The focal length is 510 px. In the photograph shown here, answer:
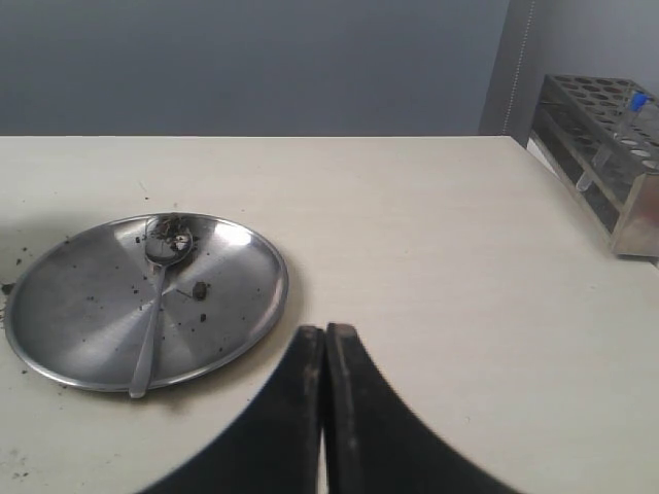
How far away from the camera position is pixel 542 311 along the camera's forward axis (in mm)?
413

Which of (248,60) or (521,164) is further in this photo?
(248,60)

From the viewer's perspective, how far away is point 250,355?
360mm

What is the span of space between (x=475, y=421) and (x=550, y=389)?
0.210 feet

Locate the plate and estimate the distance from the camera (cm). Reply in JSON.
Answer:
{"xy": [72, 320], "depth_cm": 37.2}

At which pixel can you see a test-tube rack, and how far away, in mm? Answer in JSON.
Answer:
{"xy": [607, 143], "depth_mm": 503}

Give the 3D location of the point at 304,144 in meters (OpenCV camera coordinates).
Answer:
(-0.031, -0.106, 0.661)

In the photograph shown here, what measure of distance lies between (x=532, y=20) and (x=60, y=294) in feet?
2.79

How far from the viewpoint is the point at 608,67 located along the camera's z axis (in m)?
0.73

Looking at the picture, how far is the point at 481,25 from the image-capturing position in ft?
2.82

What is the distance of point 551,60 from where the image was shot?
2.786 ft

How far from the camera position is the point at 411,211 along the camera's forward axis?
534mm

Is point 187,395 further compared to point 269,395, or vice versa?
point 187,395

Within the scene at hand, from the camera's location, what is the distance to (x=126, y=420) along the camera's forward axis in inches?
12.33

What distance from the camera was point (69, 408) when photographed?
0.32 m

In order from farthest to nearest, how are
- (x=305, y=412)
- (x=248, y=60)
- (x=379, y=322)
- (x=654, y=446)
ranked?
1. (x=248, y=60)
2. (x=379, y=322)
3. (x=654, y=446)
4. (x=305, y=412)

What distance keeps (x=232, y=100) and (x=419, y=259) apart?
0.53 m

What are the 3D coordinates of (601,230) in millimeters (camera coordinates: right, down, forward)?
(266, 4, 497)

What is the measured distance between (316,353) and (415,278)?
0.35 meters
